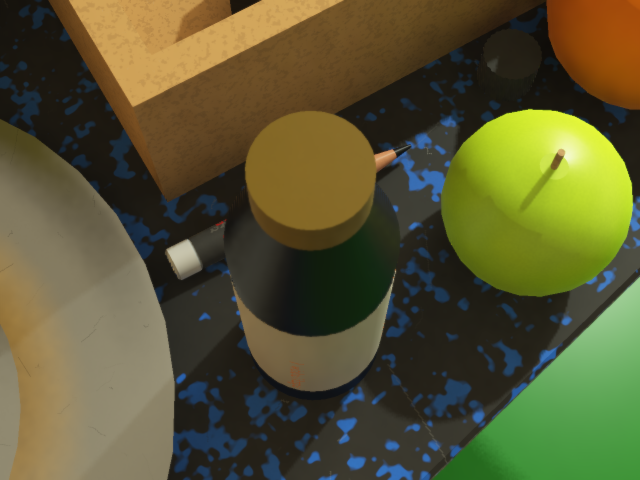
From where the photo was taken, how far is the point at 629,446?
3.558 ft

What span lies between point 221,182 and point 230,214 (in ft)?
0.383

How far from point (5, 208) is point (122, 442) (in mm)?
99

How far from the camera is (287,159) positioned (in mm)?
226

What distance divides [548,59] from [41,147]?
0.664ft

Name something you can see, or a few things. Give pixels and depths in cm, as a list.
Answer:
- bottle [312, 254]: 23.7 cm

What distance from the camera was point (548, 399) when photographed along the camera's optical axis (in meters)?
1.103

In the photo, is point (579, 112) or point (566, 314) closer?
point (566, 314)

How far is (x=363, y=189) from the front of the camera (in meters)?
0.223

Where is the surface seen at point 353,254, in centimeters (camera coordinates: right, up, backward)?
(0.8, -0.4, -24.2)

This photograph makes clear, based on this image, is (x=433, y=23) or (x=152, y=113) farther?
(x=433, y=23)

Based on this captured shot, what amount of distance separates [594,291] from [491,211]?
0.070 m

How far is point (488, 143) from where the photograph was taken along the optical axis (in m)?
0.326

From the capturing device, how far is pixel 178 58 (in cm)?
31.2

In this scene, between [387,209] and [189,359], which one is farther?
[189,359]

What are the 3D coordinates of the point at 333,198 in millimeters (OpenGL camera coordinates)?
(3, 9, -222)

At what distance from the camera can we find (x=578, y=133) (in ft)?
1.061

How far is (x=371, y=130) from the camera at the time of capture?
15.22 inches
